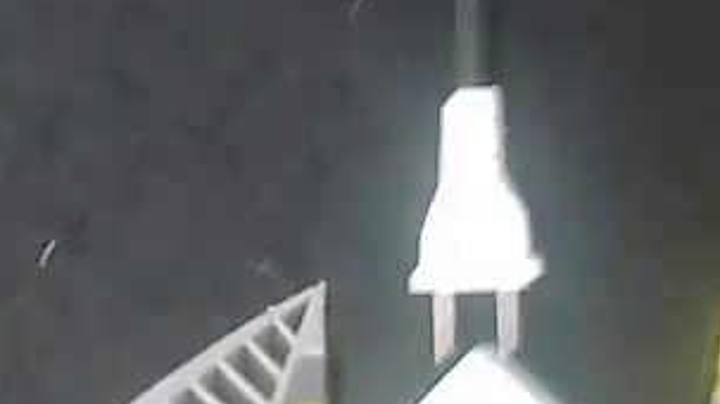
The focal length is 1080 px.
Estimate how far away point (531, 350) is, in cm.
22.3
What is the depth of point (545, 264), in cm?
22.2
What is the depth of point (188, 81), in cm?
22.5
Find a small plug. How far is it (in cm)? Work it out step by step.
Position in the image: (476, 236)
Endpoints: (427, 215), (532, 236)
Span in pixels = √((532 - 427)² + (236 - 215)²) = 107 px
True span ≈ 2.2 cm
Distance from the camera = focal length · true span / span in pixels = 1080 · 2.2 / 107 = 22.2 cm
